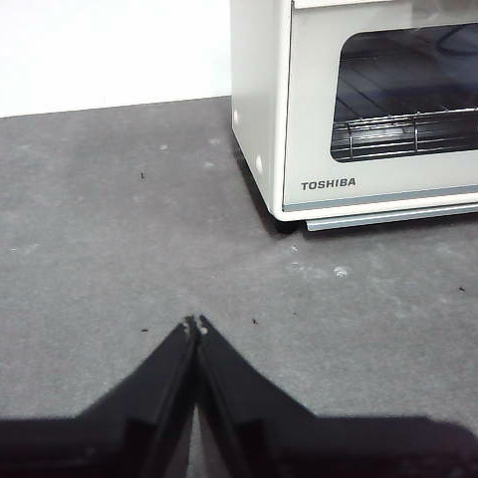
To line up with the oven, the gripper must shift right.
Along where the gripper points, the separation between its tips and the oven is 223 mm.
